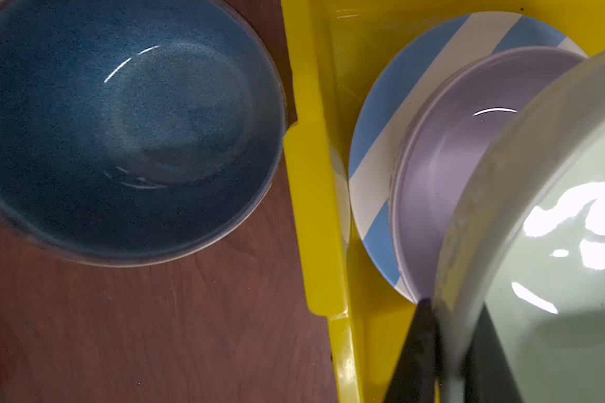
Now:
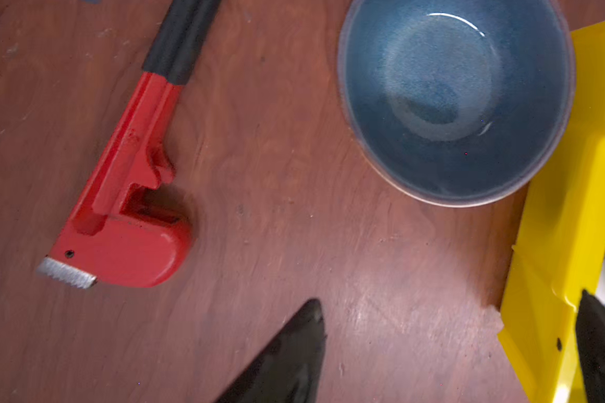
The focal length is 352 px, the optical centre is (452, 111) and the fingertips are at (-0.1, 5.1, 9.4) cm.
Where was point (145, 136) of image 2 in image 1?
out of view
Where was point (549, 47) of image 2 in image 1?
[247, 39]
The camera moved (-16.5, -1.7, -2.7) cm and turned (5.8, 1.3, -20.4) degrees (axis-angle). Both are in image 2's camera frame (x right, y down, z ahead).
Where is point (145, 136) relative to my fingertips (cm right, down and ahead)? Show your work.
Same point in image 1: out of view, so can't triangulate
Depth by eye ≈ 20.2 cm
Right of the camera ≈ -17.7 cm
Down from the camera ≈ 1.3 cm
From the fingertips = (right, down, depth) − fingertips = (-17.7, 1.3, 20.2) − (-0.1, 5.1, 9.4) = (-17.6, -3.8, 10.8) cm
Between the fingers? no
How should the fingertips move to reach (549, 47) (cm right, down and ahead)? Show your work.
Same point in image 1: (247, 39)
Lens distortion: small
Corrected for the turn = (247, 39) rotated by (-5.8, -1.3, 20.4) degrees = (273, 7)
Shift in x = 273 − 549 = -276 px
Pixels from centre = 273 − 452 = -179 px
Depth = (focal length × move right − pixels from centre × move ahead) / shift = (352 × (-16.5) − (-179) × (-2.7)) / (-276) = (-5808 − 483.3) / (-276) = -6291.3 / (-276) = 22.8 cm
Right of the camera ≈ 6.3 cm
Down from the camera ≈ -3.9 cm
From the fingertips = (right, down, depth) − fingertips = (6.3, -3.9, 22.8) − (-0.1, 5.1, 9.4) = (6.4, -9.0, 13.4) cm
Between the fingers? no
